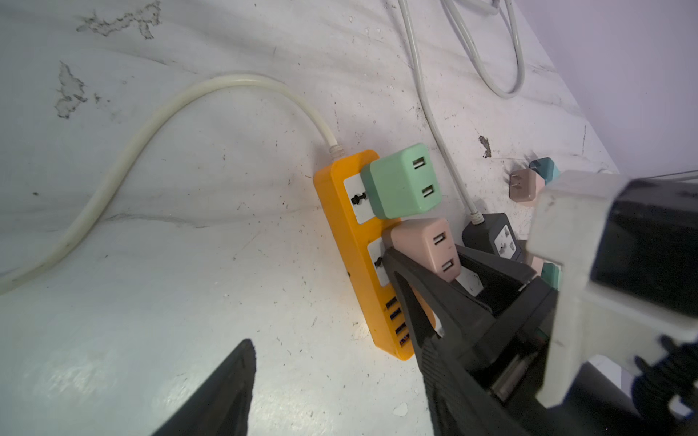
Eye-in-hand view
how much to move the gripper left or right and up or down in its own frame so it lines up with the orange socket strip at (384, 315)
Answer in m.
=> right 0.032 meters and down 0.059 meters
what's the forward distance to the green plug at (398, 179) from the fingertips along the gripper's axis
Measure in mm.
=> 86 millimeters
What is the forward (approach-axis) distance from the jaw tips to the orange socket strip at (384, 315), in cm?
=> 7.2 centimeters
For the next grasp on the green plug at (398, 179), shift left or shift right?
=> right
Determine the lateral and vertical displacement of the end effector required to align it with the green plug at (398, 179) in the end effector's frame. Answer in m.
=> right 0.036 meters and up 0.037 meters
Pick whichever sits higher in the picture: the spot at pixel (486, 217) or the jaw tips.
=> the spot at pixel (486, 217)
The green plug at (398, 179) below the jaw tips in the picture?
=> no
